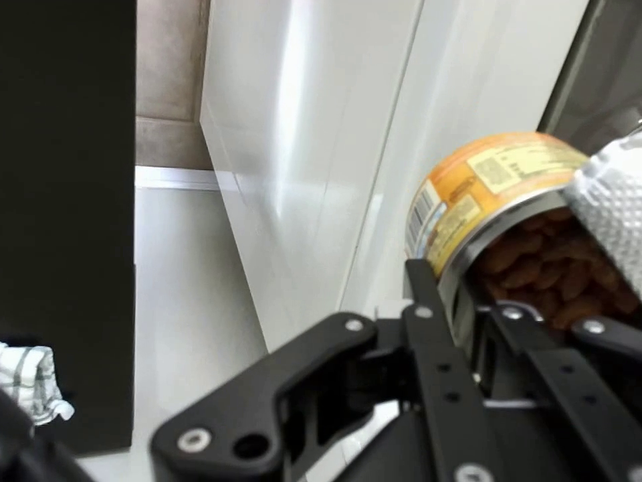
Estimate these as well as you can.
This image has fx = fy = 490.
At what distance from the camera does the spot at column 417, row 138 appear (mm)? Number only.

228

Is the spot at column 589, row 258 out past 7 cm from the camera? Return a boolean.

true

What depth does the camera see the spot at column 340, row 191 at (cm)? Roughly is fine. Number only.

32

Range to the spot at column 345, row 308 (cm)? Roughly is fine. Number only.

30

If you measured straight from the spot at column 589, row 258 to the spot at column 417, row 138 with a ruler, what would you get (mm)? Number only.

96

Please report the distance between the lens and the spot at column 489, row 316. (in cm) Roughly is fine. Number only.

12

